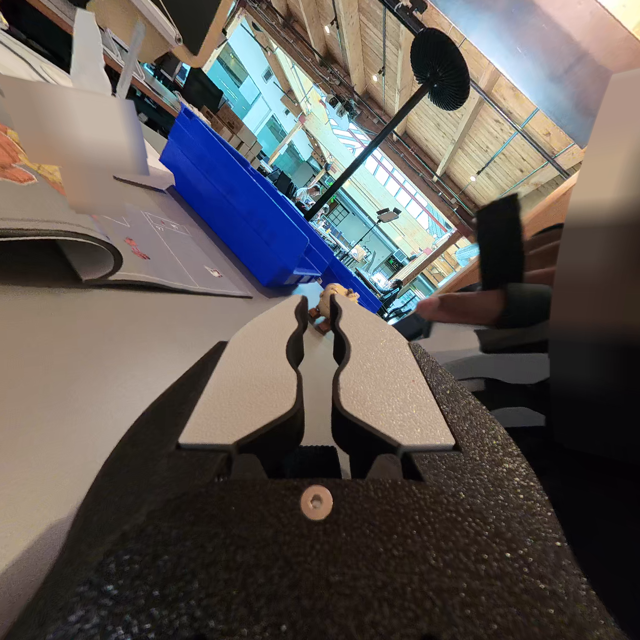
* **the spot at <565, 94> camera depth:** 165cm
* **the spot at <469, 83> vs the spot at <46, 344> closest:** the spot at <46, 344>
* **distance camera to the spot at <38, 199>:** 14cm
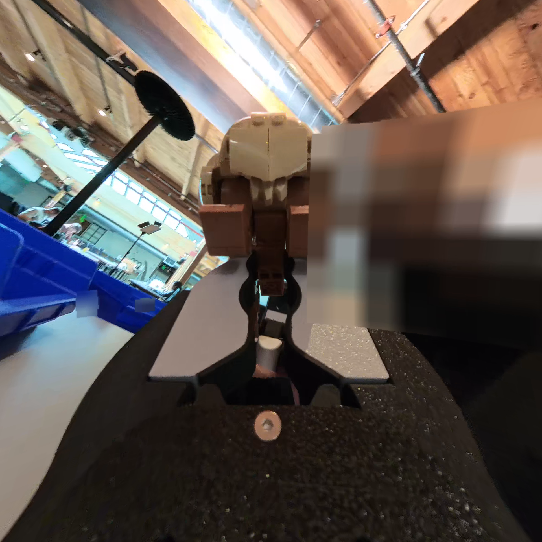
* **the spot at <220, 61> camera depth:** 202cm
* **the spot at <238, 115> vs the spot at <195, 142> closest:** the spot at <238, 115>
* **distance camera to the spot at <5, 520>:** 10cm
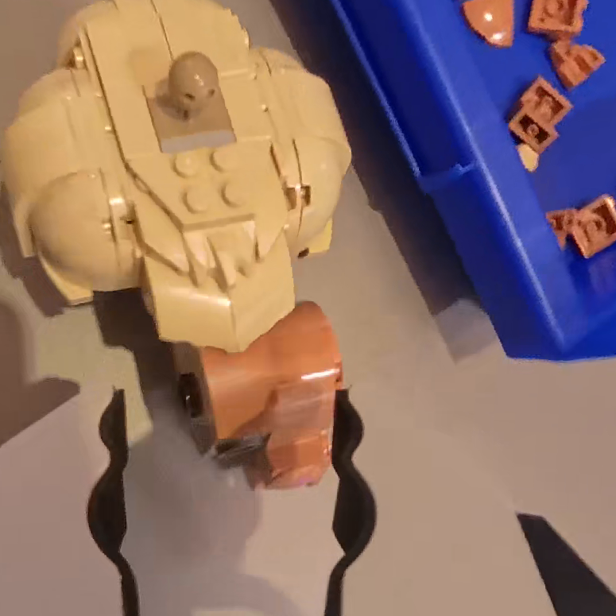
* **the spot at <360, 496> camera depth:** 10cm
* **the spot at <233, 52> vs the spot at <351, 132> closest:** the spot at <233, 52>
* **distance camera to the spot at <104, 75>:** 14cm
